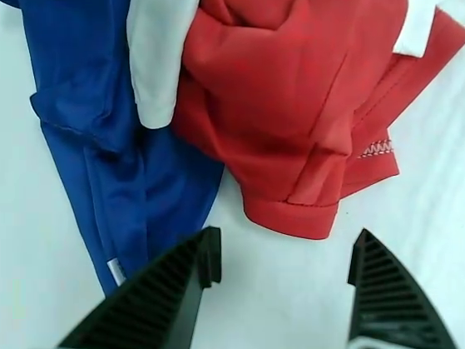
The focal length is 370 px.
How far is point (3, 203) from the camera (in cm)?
26.1
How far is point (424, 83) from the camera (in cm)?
16.9
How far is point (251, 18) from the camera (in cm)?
13.6
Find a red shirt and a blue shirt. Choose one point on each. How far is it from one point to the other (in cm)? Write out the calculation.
Red shirt: pixel (297, 95), depth ≈ 12.7 cm
Blue shirt: pixel (98, 127), depth ≈ 19.6 cm
Difference across the image ≈ 9.3 cm
Depth difference = 19.6 - 12.7 = 6.9 cm
Distance = sqrt(difference across the image^2 + depth difference^2) = sqrt(9.3^2 + 6.9^2) = 11.6 cm
